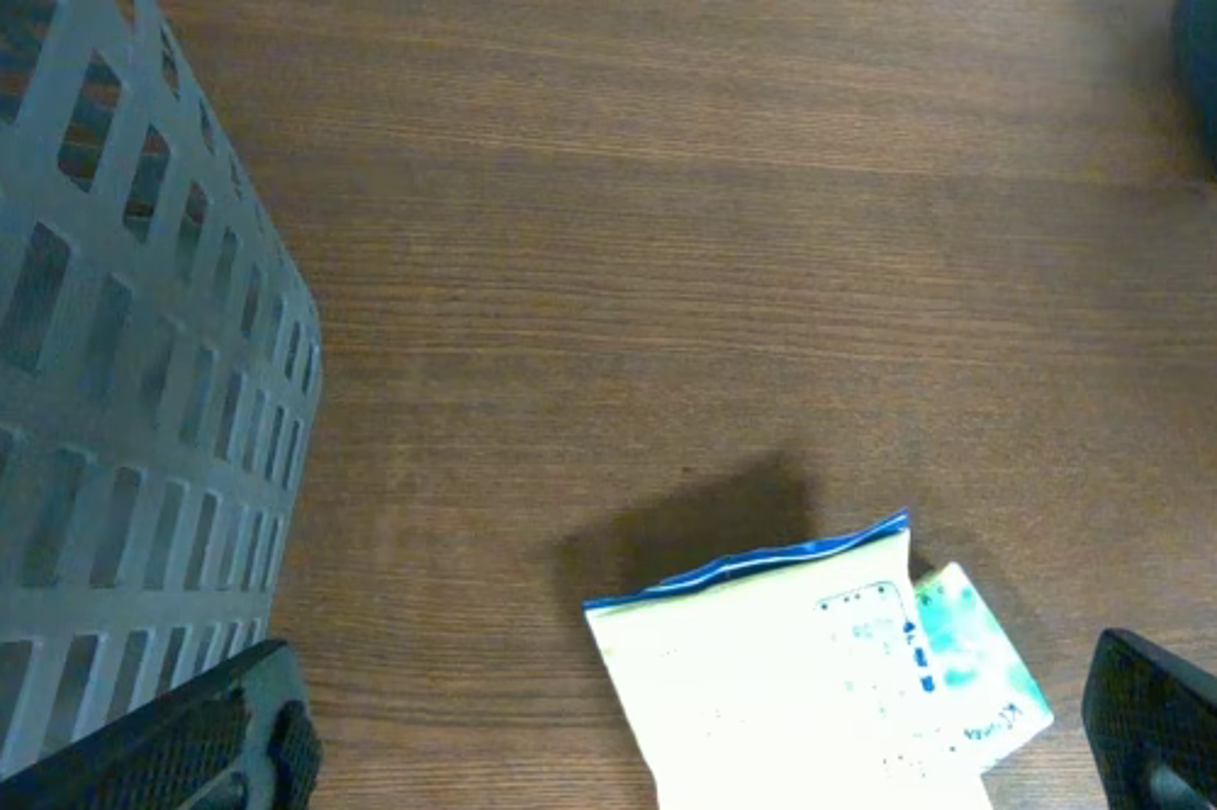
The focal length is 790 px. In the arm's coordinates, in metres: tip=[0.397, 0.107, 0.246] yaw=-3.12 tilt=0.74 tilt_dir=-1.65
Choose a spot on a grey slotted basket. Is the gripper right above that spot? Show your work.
Grey slotted basket: pixel (122, 322)
Going straight down, the gripper lands at: (643, 645)
Error right in the image ≈ -0.130 m
Error up in the image ≈ 0.075 m
Image right, in the arm's axes = (cos(yaw), sin(yaw)) = (cos(-3.12), sin(-3.12)) = (-1.000, -0.022)
Image up, in the arm's axes = (-sin(yaw), cos(yaw)) = (0.022, -1.000)
Move = error right × image right + error up × image up = -0.130 × (-1.000, -0.022) + 0.075 × (0.022, -1.000) = (0.132, -0.072) m
New position = tip + move = (0.397, 0.107) + (0.132, -0.072) = (0.529, 0.035) m
Distance to move = √(0.132² + (-0.072)²) = 0.150 m
Lined up (within 0.02 m)? 0.150 ≥ 0.02, so no
